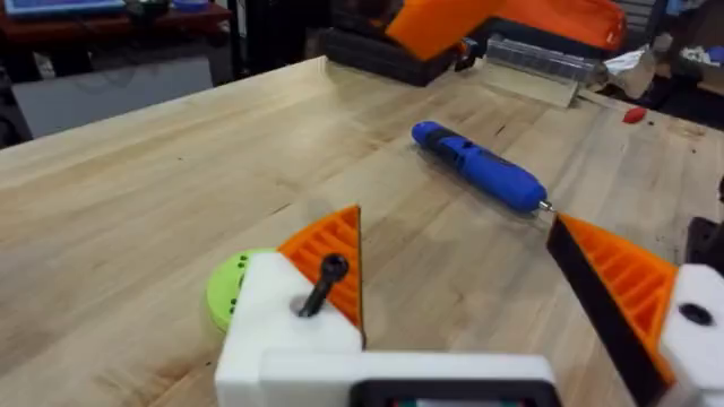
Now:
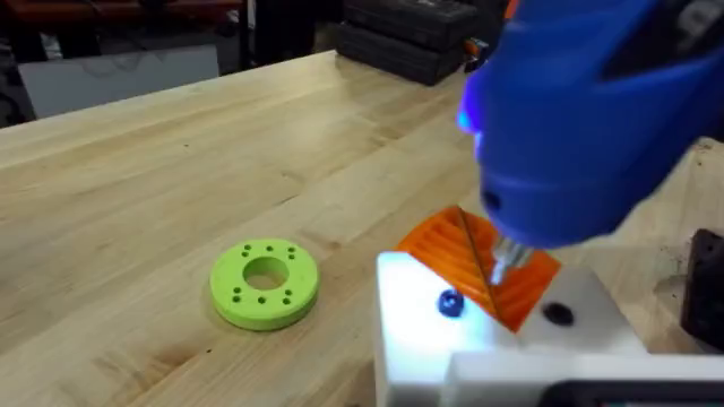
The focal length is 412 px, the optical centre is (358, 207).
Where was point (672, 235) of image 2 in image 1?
[668, 225]
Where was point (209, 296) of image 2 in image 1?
[207, 308]
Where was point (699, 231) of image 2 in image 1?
[695, 219]
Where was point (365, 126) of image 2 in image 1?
[358, 130]
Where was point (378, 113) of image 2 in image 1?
[370, 117]
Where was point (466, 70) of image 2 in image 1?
[456, 69]
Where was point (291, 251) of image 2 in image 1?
hidden
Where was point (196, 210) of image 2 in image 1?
[192, 223]
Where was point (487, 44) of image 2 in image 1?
[475, 42]
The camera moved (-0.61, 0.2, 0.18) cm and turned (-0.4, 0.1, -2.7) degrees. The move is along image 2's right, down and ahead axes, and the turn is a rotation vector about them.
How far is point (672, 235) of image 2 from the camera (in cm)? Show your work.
Same point in image 1: (668, 225)
Lens distortion: small
Corrected for the turn = (668, 225) rotated by (0.4, -0.1, 2.7) degrees = (666, 237)
Parallax in x = 666 − 672 = -6 px, too small to triangulate
Depth ≈ 50.6 cm
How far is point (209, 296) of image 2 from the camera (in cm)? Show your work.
Same point in image 1: (207, 308)
Lens distortion: small
Corrected for the turn = (207, 308) rotated by (0.4, -0.1, 2.7) degrees = (202, 298)
Parallax in x = 202 − 209 = -7 px, too small to triangulate
Depth ≈ 33.9 cm
